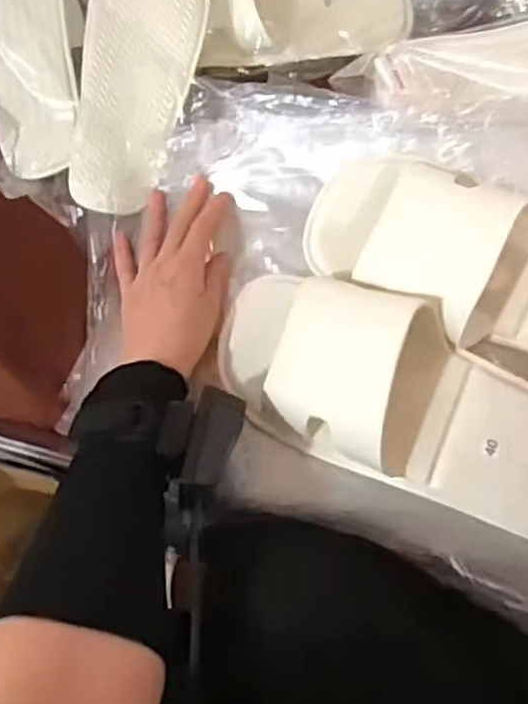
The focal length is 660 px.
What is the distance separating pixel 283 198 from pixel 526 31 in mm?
248

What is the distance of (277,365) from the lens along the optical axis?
17.71 inches

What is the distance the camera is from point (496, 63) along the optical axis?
0.509 m

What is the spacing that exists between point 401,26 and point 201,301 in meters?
0.334

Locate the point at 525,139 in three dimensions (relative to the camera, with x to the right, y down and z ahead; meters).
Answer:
(0.194, -0.157, 0.460)

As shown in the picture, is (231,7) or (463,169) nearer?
(463,169)

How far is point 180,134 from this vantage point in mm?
529

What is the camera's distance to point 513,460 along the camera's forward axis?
43.8cm

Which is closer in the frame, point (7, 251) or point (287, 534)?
point (287, 534)

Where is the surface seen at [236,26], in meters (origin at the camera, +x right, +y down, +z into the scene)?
(-0.024, -0.291, 0.557)

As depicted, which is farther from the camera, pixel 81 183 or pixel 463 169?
pixel 81 183

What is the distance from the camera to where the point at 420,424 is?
1.456 feet

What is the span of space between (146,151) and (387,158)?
201 mm

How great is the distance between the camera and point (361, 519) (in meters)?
0.455

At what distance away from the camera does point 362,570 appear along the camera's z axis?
45.6 centimetres

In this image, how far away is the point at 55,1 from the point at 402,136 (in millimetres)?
333

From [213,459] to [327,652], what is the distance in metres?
0.144

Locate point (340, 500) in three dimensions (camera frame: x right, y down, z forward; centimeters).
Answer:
(5.2, 9.6, 45.5)

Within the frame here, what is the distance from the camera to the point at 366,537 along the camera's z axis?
0.456m

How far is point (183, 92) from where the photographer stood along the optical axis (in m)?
0.527

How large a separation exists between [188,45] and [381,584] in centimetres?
43.9
